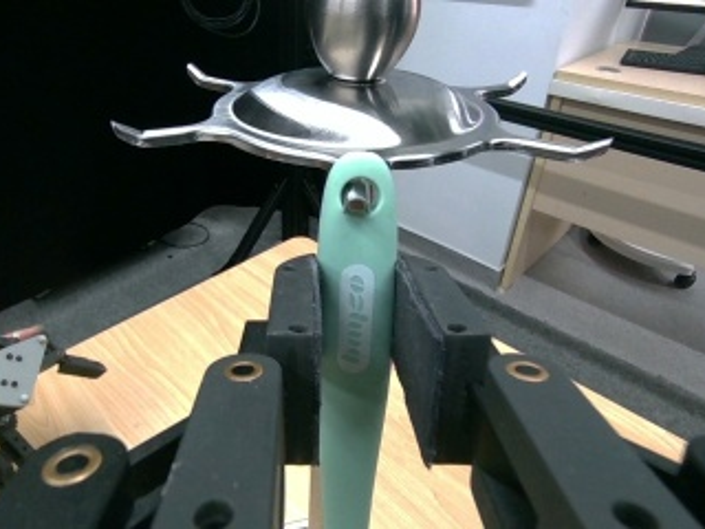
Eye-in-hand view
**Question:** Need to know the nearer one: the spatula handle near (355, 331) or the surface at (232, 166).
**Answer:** the spatula handle near (355, 331)

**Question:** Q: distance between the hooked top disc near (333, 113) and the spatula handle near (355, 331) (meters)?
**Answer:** 0.06 m

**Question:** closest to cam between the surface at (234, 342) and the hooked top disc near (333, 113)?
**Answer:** the hooked top disc near (333, 113)

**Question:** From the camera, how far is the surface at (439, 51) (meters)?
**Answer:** 1.52 m

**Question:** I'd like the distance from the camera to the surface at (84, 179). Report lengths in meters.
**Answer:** 1.45 m

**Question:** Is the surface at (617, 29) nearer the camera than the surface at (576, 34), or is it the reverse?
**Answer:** the surface at (576, 34)

